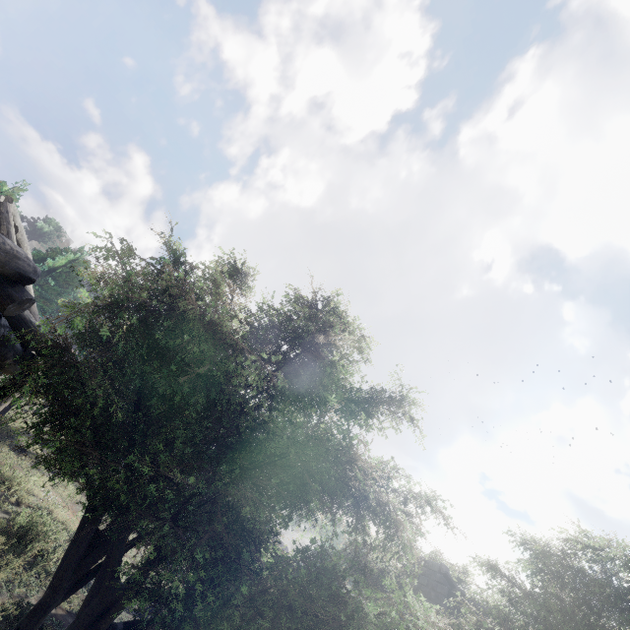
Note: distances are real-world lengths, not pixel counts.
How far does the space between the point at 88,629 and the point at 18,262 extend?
513 cm

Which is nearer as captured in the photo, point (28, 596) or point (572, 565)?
point (572, 565)

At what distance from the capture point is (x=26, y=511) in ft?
35.4

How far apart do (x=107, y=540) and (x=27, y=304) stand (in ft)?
13.2

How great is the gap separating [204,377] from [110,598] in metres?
3.37

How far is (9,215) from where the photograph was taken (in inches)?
495

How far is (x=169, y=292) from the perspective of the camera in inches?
156

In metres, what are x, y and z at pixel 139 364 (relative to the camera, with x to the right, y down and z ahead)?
(-2.37, 0.67, 4.24)

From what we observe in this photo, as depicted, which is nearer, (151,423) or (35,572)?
(151,423)

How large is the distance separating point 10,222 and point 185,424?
1427cm

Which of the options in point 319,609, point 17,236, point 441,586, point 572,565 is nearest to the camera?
point 319,609

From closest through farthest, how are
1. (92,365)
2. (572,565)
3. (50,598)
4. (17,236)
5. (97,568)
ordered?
(92,365) < (50,598) < (97,568) < (572,565) < (17,236)

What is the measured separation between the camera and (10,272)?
4473mm

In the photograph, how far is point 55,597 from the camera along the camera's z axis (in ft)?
15.7

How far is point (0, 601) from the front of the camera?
7203mm

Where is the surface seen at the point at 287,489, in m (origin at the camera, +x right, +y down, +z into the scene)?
(-0.43, 2.76, 4.98)

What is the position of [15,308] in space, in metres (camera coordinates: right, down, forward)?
(-4.56, -0.10, 4.79)

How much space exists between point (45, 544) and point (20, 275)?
10.00 metres

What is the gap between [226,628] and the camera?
10.4ft

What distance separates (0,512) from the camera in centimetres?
1030

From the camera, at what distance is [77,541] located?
16.5ft

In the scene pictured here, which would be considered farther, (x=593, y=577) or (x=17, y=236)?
(x=17, y=236)

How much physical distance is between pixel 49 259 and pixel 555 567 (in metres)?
36.5
